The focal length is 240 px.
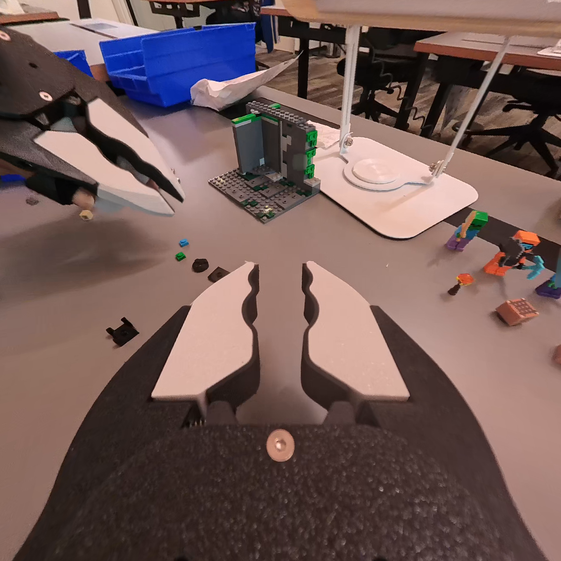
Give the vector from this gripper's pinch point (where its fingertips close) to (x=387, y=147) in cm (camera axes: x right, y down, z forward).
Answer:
(17.5, -20.9, 24.0)

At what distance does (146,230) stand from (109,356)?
154 mm

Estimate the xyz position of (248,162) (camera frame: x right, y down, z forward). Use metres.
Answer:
(-0.045, -0.165, 0.328)

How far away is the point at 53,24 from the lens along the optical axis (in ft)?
3.644

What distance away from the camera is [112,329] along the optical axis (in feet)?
0.626

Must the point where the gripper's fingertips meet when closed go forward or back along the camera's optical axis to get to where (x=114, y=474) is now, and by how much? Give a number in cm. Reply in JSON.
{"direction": "back", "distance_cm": 9.9}

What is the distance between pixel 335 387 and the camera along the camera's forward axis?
66 millimetres

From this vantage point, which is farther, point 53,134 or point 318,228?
point 318,228

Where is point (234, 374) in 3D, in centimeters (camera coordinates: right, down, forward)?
(-1.3, 2.7, 6.8)

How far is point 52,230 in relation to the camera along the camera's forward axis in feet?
0.926

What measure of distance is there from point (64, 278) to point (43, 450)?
0.511ft

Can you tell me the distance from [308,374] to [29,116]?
23.7 cm

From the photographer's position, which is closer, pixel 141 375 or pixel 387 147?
pixel 141 375

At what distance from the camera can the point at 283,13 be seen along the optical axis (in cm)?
158.1

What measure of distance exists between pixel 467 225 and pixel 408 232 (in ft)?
0.179

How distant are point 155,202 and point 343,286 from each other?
178 millimetres

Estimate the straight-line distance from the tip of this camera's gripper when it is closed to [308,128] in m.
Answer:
0.202

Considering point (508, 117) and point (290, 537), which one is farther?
point (508, 117)

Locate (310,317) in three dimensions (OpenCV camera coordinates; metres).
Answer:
(0.013, 0.016, 0.105)

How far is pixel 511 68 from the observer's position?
1153mm

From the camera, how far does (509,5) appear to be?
0.161 metres

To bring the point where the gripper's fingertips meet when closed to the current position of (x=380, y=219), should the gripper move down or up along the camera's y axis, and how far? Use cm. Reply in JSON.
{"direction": "up", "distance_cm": 6.2}

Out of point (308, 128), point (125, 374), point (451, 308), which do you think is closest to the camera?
point (125, 374)

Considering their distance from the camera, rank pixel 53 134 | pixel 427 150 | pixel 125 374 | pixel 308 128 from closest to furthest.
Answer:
1. pixel 125 374
2. pixel 53 134
3. pixel 308 128
4. pixel 427 150

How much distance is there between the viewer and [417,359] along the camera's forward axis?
0.073 meters

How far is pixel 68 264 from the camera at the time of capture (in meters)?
0.247

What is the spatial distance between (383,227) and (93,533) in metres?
0.286
